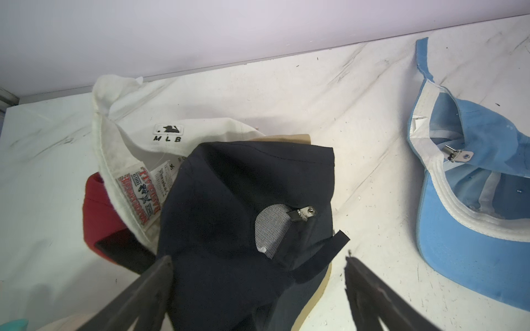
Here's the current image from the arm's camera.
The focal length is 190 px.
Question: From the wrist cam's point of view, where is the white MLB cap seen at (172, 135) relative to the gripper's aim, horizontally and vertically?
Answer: Left by 96 millimeters, up by 22 millimeters

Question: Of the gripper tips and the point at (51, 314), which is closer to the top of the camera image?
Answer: The gripper tips

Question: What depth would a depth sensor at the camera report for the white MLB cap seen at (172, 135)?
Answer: ~202 millimeters

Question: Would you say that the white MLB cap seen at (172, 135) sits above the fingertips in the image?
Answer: Yes

